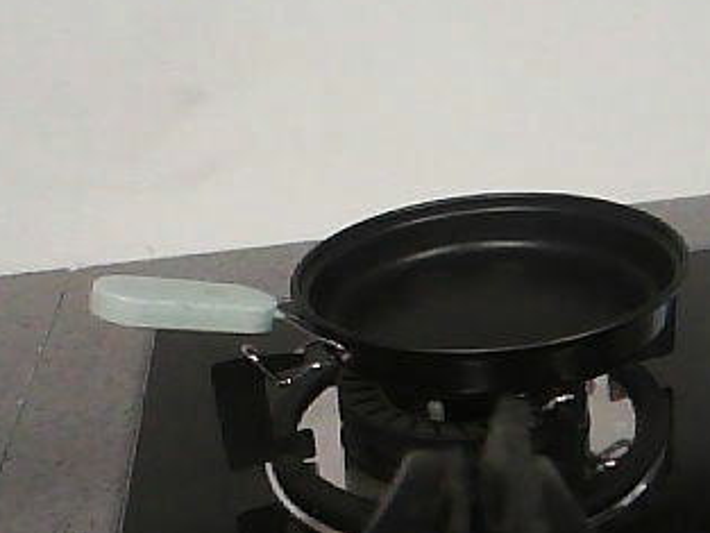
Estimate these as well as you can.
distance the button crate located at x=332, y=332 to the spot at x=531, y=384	Not in the image.
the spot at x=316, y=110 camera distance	28 inches.
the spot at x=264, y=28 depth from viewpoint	27 inches.
